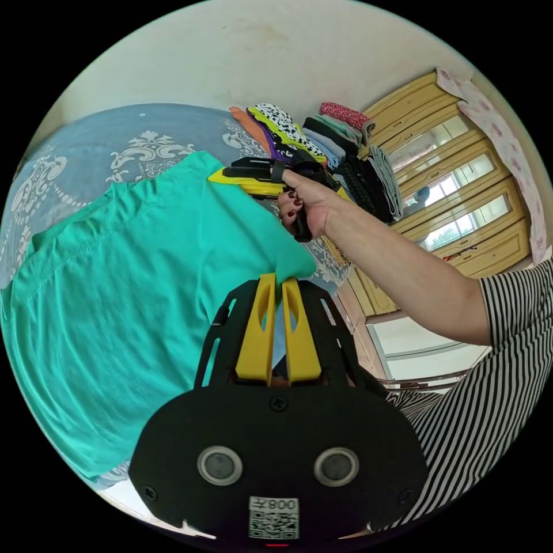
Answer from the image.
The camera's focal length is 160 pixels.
pixel [333, 162] distance from lens (mm) ... 1361
dist pixel [169, 272] to pixel [261, 137] (mm) ... 1209
sensor-to-pixel [143, 339] distance (mm) ... 270
